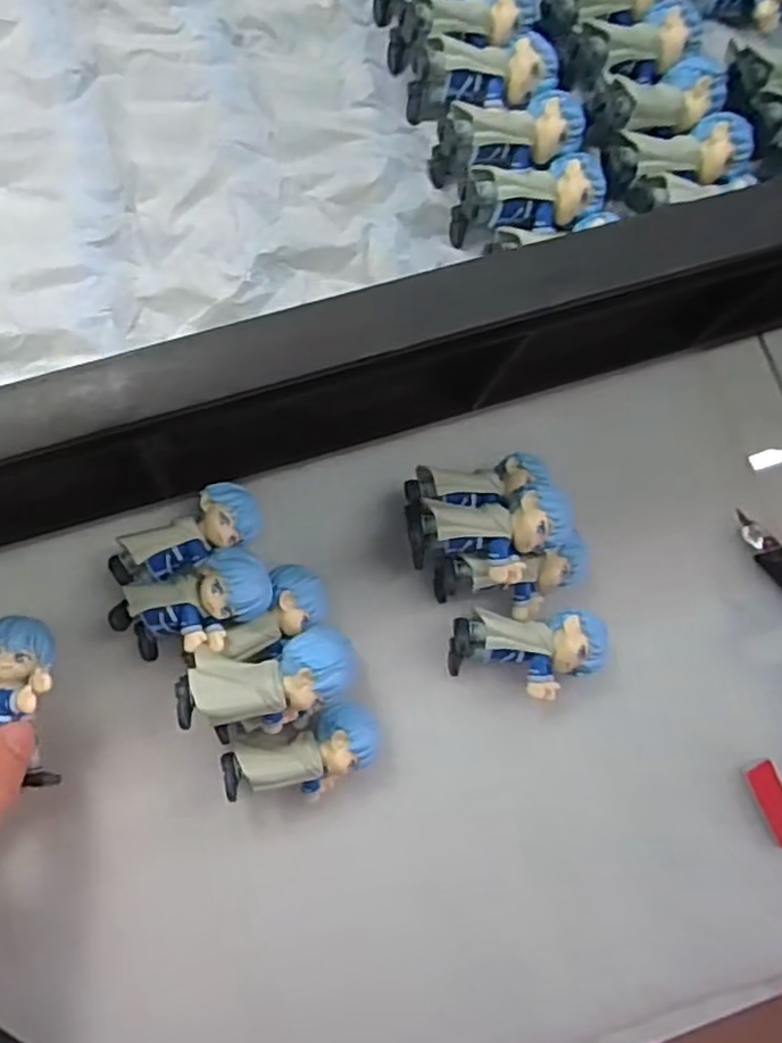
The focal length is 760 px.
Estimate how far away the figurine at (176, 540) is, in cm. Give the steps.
Opposite edges: (108, 567), (256, 502)
Actual size ≈ 6.6 cm
Size in pixels = √((256 - 108)² + (567 - 502)²) = 162 px
Depth = focal length · actual size / size in pixels = 760 · 6.6 / 162 = 31.0 cm
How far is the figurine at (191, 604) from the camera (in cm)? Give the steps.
Opposite edges: (113, 629), (269, 572)
Actual size ≈ 6.4 cm
Size in pixels = √((269 - 113)² + (629 - 572)²) = 166 px
Depth = focal length · actual size / size in pixels = 760 · 6.4 / 166 = 29.3 cm
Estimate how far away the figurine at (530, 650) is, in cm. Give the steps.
Opposite edges: (448, 654), (606, 656)
Actual size ≈ 6.5 cm
Size in pixels = √((606 - 448)² + (656 - 654)²) = 158 px
Depth = focal length · actual size / size in pixels = 760 · 6.5 / 158 = 31.3 cm
